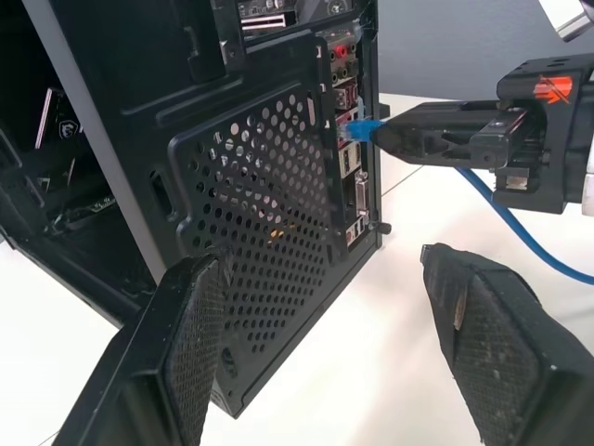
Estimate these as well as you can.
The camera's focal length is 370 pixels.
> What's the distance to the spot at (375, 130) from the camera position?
0.216 m
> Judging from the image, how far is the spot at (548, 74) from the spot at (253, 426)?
0.228 m
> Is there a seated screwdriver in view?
No
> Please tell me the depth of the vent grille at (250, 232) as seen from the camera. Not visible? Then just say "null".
0.184 m
